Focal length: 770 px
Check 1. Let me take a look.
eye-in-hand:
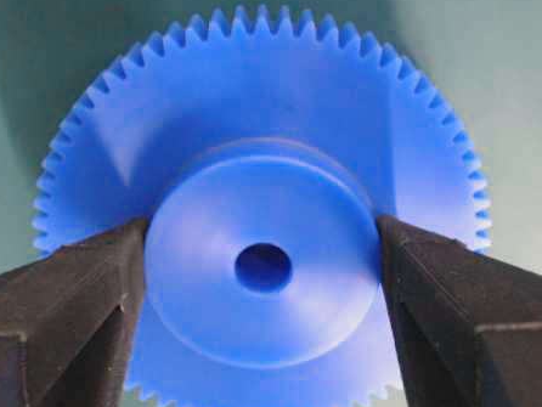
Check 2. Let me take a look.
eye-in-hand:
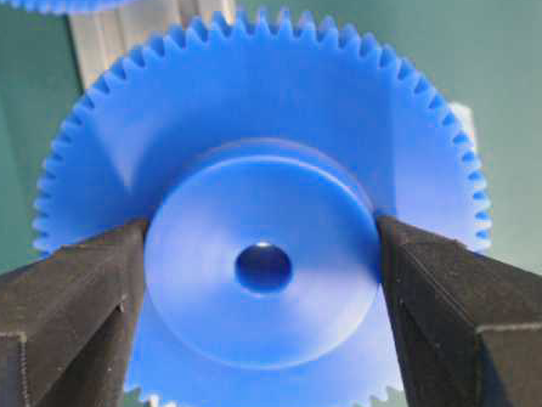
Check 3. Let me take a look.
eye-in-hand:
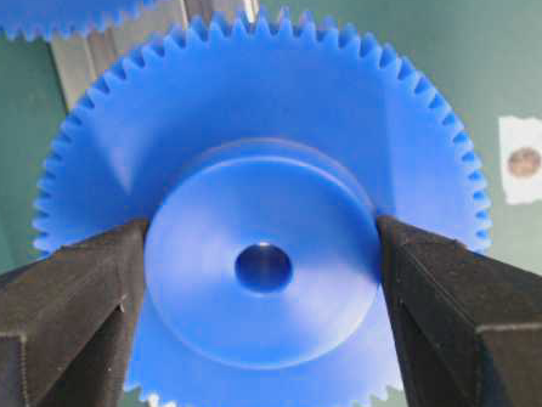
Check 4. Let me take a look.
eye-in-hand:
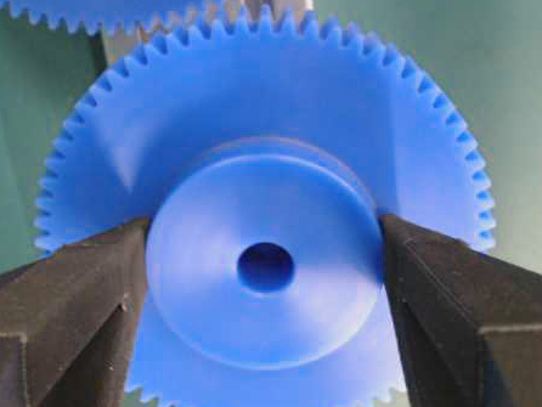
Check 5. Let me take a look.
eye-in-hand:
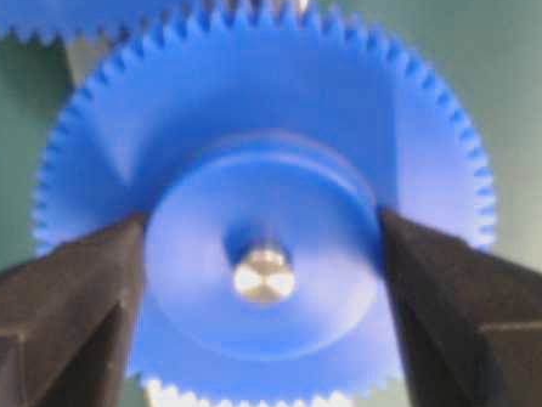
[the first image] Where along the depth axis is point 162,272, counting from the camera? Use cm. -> 15.7 centimetres.
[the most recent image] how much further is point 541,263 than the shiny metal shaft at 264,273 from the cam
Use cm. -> 9.7 centimetres.
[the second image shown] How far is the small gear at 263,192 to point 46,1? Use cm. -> 15.5 centimetres.
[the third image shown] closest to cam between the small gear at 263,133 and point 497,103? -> The small gear at 263,133.
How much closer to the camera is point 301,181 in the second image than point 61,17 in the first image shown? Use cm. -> 3.5 centimetres.
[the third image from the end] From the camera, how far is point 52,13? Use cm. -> 20.3 centimetres.
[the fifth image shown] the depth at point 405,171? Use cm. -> 16.2 centimetres.
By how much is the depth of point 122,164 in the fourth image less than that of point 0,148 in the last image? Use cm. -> 7.3 centimetres.
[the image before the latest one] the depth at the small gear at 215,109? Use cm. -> 16.0 centimetres.
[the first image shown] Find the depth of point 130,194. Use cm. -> 16.4 centimetres.
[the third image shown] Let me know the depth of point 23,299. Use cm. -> 10.6 centimetres.
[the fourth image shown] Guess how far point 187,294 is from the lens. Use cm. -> 15.9 centimetres.
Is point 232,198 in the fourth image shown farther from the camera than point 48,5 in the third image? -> Nope.
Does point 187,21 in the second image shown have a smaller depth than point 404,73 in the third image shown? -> Nope.
